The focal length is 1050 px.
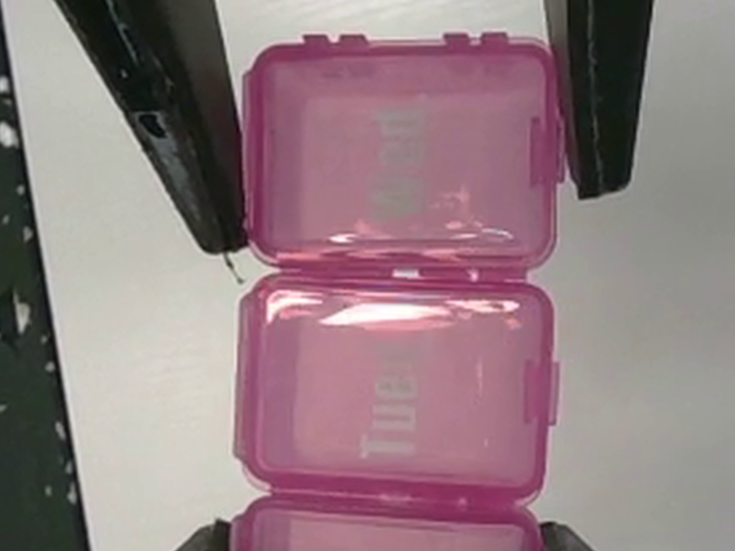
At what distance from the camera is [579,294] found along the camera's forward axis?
1.095 feet

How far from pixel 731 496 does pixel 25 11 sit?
0.969 feet

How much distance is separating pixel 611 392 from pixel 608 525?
0.04 m

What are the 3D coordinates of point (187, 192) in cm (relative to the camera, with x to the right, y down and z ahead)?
(-2.0, -0.9, 12.3)

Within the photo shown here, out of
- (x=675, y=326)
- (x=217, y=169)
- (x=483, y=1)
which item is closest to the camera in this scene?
(x=217, y=169)

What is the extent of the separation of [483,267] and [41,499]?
0.28 m

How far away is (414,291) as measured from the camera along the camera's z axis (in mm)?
129

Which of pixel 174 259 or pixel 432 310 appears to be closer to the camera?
pixel 432 310

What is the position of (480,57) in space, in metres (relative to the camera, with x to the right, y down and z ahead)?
(0.014, -0.026, 0.128)

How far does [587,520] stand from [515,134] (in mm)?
225

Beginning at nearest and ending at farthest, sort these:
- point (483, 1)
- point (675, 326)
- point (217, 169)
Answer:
point (217, 169) < point (675, 326) < point (483, 1)

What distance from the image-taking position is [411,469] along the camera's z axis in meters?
0.13

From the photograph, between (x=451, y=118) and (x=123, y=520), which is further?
(x=123, y=520)

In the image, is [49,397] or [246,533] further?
[49,397]

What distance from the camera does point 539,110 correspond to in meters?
0.13

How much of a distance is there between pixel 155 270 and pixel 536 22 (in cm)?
15.2

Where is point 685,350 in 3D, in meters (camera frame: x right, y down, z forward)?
(0.100, 0.023, 0.324)

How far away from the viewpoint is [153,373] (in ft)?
1.19

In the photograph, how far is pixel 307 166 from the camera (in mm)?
131

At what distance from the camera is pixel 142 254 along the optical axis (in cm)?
37.0

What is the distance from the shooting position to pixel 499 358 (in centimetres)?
12.6

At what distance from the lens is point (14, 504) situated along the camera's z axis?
0.37 meters
